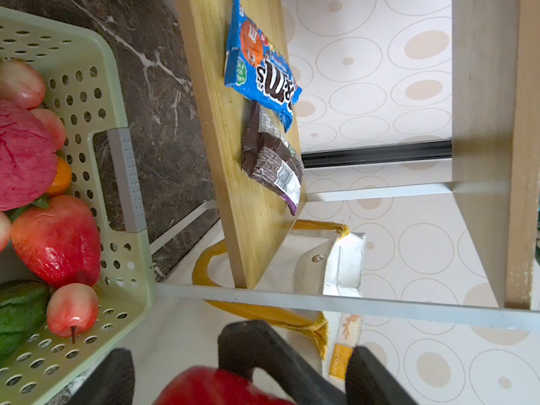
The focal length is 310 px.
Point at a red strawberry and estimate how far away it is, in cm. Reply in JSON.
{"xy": [59, 240], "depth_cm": 22.8}
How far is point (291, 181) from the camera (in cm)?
29.2
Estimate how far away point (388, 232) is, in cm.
73.3
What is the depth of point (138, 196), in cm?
25.6
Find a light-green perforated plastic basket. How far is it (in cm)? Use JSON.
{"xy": [83, 66], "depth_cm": 24.1}
